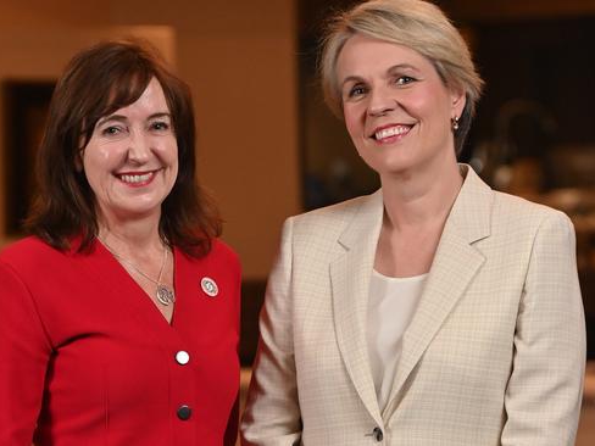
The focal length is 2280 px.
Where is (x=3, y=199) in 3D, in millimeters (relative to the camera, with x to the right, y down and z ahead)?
(-1277, -103, 9882)

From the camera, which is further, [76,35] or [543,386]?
[76,35]

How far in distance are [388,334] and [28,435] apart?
0.64 meters

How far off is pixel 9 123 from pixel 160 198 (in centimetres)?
598

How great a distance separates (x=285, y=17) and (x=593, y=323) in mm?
2935

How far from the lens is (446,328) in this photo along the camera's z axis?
3.79 meters

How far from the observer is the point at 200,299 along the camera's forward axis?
13.4 ft

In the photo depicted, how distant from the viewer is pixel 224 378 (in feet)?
13.2

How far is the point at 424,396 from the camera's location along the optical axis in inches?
148

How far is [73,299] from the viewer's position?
380 centimetres

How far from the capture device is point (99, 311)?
382cm

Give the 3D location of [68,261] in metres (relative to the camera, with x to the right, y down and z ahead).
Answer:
(-0.39, 0.07, 3.86)

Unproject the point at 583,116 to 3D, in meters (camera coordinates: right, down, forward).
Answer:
(2.12, -0.79, 16.97)

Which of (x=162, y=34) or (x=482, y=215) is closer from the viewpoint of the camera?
(x=482, y=215)

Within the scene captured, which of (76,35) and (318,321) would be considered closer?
(318,321)

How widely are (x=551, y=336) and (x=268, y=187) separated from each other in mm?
8639

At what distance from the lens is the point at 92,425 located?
3739 mm

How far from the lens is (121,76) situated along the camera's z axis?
3841mm

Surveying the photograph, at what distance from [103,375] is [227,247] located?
74 cm

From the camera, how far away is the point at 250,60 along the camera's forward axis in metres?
12.3

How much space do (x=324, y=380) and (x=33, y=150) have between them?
6248 mm
